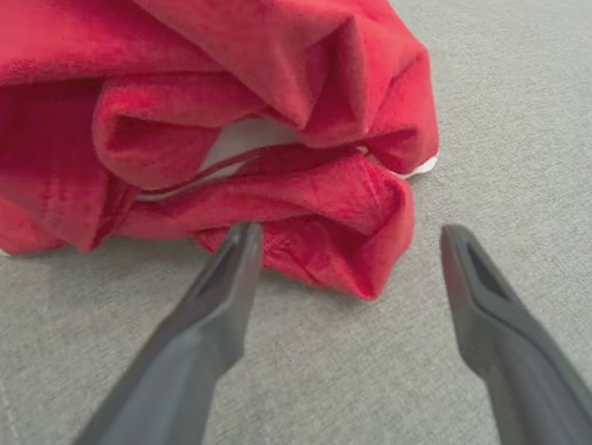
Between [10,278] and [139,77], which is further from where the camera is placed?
[10,278]

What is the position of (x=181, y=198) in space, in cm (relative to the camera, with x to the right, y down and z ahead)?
(-4.2, -0.9, 17.1)

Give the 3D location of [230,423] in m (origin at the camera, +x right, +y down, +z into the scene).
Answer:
(-0.022, 0.069, 0.163)

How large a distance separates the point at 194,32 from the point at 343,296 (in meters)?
0.12

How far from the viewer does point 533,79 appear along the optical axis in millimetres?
358

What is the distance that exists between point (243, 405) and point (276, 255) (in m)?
0.06

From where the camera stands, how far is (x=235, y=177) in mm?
168

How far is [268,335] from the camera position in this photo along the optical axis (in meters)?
0.18

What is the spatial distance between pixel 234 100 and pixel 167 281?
3.52 inches

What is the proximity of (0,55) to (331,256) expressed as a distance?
0.12 m

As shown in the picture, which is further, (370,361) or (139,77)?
(370,361)

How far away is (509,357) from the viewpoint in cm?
7.2

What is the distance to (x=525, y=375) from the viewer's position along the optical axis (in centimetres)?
6.9

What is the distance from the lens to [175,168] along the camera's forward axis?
0.490 ft

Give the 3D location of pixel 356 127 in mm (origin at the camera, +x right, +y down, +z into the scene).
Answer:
(19, -29, 136)

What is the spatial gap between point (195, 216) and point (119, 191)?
0.03m

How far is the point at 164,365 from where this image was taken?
0.07 meters

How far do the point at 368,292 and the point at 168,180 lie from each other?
0.09m

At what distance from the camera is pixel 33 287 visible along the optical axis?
19.2 cm

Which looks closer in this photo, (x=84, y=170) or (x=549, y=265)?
(x=84, y=170)

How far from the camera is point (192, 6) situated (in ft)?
0.36

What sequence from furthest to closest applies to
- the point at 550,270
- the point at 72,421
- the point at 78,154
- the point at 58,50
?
1. the point at 550,270
2. the point at 72,421
3. the point at 78,154
4. the point at 58,50

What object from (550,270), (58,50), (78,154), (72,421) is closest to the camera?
(58,50)
